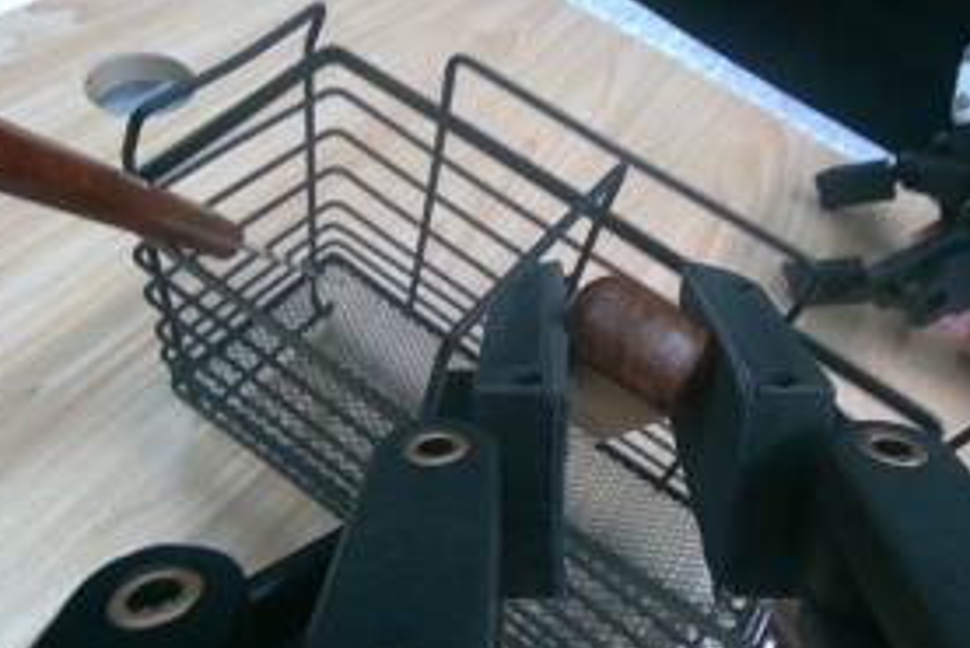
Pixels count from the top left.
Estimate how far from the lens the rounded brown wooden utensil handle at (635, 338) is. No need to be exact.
4 inches.
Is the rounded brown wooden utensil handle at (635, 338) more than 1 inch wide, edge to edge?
No.
